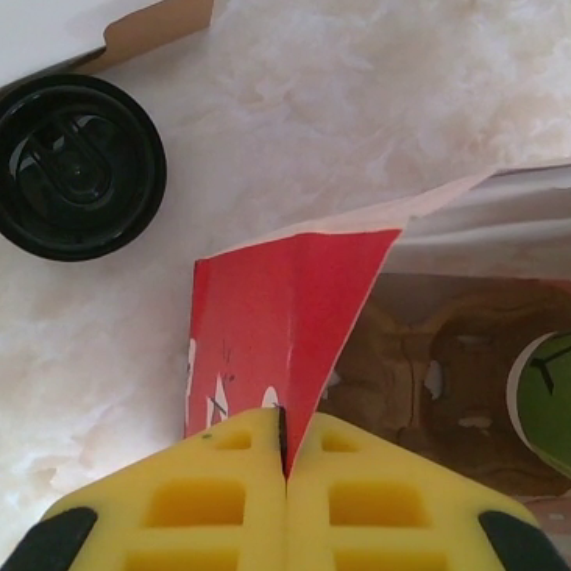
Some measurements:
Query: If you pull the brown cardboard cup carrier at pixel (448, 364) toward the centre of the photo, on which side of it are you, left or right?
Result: Left.
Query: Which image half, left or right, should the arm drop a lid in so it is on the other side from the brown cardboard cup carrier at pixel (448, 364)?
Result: Left.
